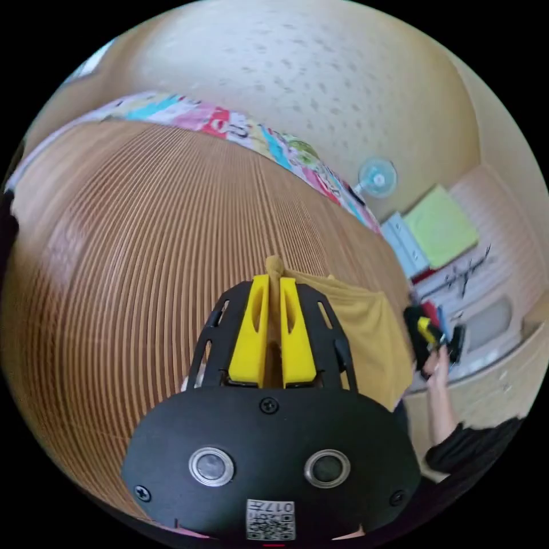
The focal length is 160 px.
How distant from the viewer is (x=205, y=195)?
24.1 cm

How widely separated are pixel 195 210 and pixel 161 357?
0.20 m

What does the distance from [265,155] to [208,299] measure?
595 mm

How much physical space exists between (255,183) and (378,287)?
52.2 centimetres

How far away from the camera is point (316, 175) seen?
2.587ft

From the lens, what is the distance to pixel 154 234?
0.531 feet

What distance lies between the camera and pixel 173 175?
218 mm

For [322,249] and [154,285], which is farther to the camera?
[322,249]

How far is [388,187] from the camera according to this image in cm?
105.3

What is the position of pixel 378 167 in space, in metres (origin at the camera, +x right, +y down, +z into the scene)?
(0.829, -0.914, 0.970)

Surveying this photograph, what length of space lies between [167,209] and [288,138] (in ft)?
3.60

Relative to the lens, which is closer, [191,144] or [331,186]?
[191,144]

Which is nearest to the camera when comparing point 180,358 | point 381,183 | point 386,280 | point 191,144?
point 180,358

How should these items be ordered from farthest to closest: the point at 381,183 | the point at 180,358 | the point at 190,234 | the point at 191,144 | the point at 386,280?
the point at 381,183
the point at 386,280
the point at 191,144
the point at 190,234
the point at 180,358

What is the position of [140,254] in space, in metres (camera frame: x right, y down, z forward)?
(-0.153, -0.028, 0.143)

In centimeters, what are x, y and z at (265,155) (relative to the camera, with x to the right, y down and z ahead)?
(-4.2, -46.4, 50.3)

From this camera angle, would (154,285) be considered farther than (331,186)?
No

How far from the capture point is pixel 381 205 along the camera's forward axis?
1630mm

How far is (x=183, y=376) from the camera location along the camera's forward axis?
0.12 m

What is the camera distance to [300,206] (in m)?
0.43

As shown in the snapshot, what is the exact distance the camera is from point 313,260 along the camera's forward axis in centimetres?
33.4

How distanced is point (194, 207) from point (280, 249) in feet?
0.53

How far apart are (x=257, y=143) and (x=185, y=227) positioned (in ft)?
1.96
